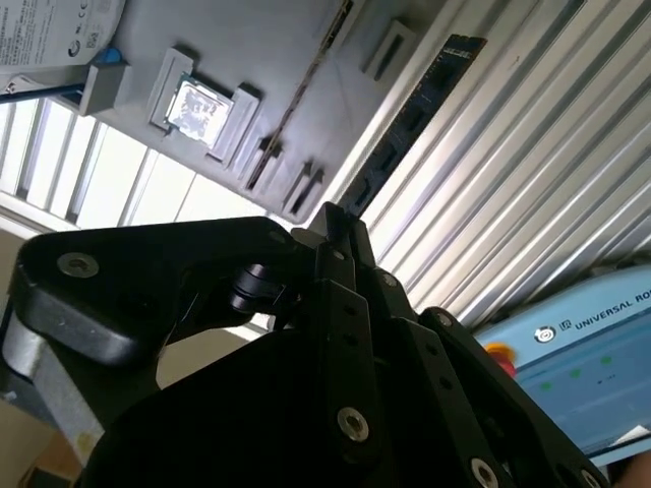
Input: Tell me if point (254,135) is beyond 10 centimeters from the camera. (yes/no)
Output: yes
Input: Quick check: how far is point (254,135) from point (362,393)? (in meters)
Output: The direct distance between point (254,135) and point (362,393) works out to 0.244 meters.
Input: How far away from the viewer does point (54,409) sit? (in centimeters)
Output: Point (54,409) is at a depth of 6.7 centimeters.
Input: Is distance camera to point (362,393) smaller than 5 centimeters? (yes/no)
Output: no
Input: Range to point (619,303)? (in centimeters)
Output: From where the picture was taken, point (619,303) is about 32.0 centimeters away.
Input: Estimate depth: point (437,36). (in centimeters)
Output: The distance from the camera to point (437,36) is 26.2 centimeters.
